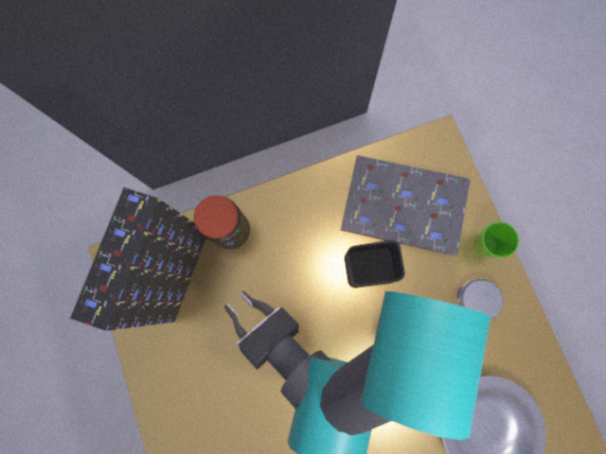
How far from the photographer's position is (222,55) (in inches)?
39.81

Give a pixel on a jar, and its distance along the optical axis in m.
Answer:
(222,222), 0.780 m

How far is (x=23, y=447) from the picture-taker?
4.878ft

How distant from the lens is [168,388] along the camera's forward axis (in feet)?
2.871

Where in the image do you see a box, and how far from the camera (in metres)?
[139,266], 0.643 metres

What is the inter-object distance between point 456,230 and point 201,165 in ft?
3.295

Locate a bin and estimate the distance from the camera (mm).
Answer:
(374, 264), 904 mm

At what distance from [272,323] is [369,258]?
0.323m

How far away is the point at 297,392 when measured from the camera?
1.919 feet

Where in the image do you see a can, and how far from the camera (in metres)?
(481, 297), 0.855 metres

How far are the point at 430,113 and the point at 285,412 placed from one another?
4.129 ft

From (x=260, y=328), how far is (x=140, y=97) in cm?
70.5

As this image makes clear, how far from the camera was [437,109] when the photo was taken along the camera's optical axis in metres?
1.663

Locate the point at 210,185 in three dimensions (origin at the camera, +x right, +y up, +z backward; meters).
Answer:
(-0.352, 0.157, -1.635)

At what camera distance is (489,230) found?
2.885ft

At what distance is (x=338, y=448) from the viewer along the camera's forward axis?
542 millimetres

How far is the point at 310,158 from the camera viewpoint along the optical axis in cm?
164.3

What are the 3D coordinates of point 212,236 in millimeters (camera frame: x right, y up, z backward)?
(-164, -18, -776)

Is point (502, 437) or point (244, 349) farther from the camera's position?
point (502, 437)

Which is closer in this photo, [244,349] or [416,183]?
[244,349]
